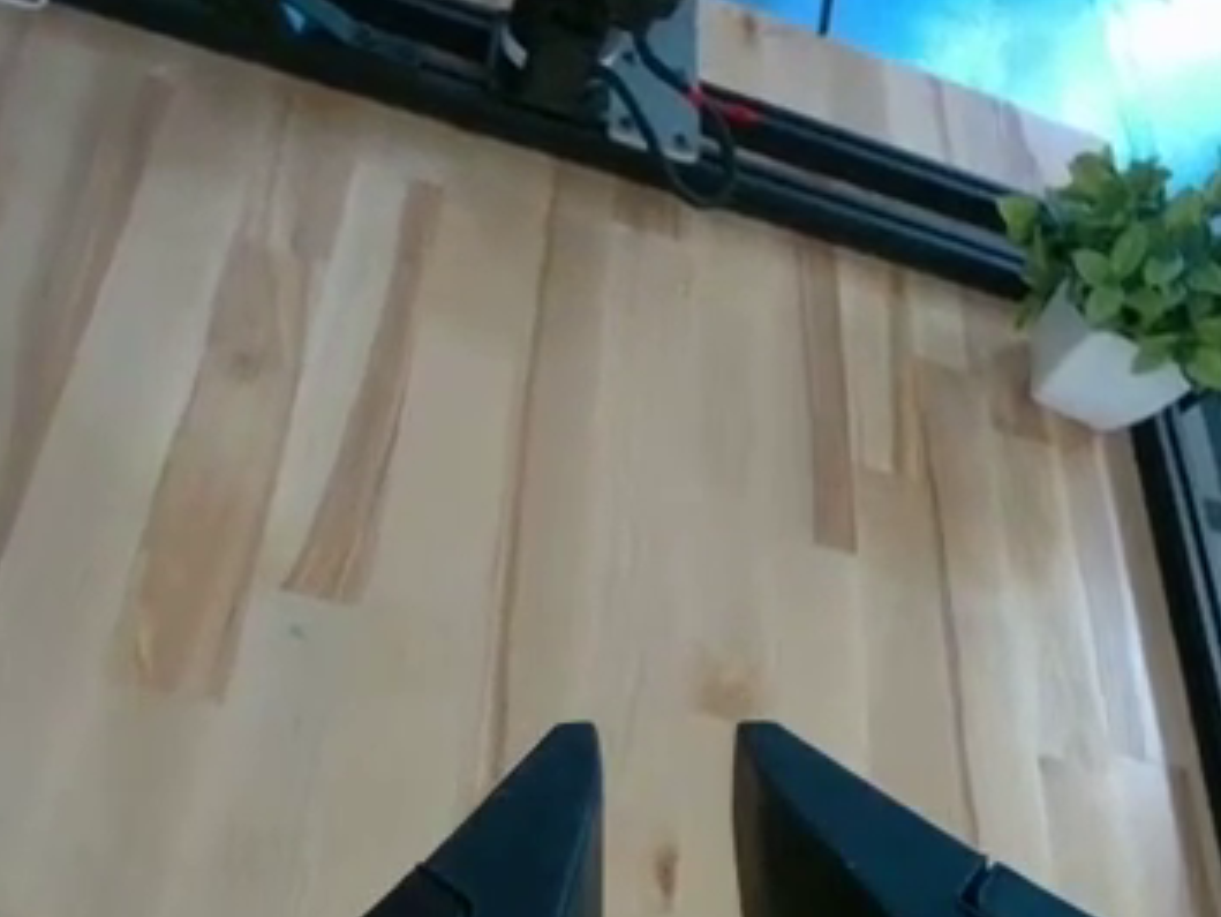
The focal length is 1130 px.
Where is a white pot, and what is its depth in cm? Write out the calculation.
Pixel: (1087, 385)
Endpoints: (1031, 336), (1150, 413)
Size in pixels = sqrt((1150 - 1031)^2 + (413 - 336)^2) = 142 px
Real size ≈ 7.5 cm
Depth = focal length * real size / size in pixels = 1130 * 7.5 / 142 = 59.7 cm
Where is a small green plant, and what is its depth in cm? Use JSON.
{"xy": [1188, 268], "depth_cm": 51.4}
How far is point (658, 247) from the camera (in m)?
0.58
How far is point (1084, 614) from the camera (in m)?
0.56
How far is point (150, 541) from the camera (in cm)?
42.1
